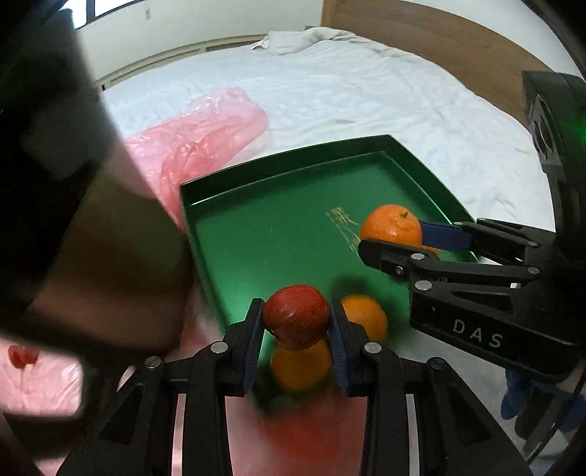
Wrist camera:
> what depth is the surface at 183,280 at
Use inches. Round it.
About 6 inches
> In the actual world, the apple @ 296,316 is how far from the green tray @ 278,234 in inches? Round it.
About 5 inches
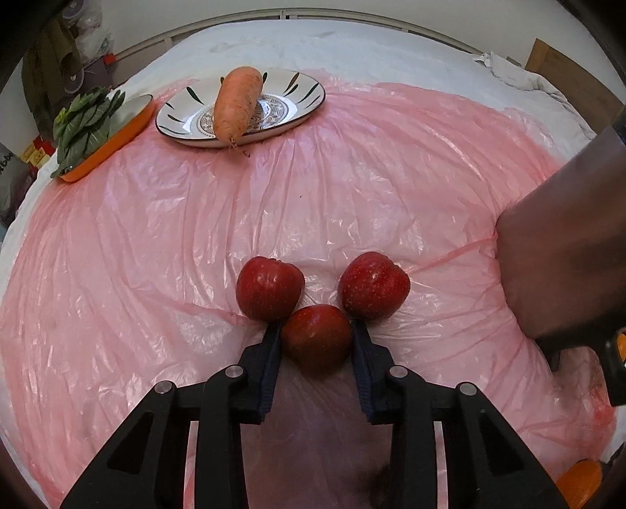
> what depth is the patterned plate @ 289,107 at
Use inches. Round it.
About 9 inches
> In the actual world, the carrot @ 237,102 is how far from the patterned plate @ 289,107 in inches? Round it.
About 3 inches
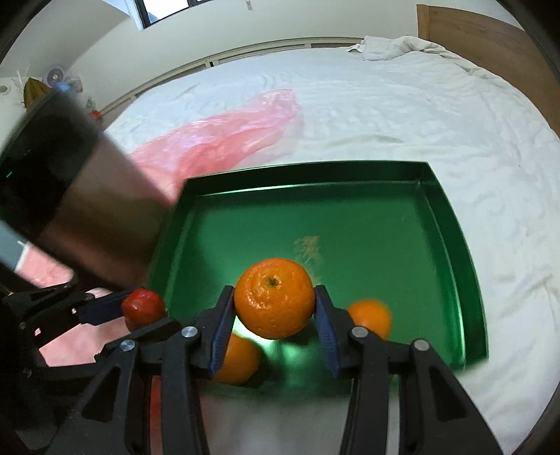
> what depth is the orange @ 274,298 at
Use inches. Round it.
About 4 inches
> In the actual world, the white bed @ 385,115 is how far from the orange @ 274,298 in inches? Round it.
About 15 inches
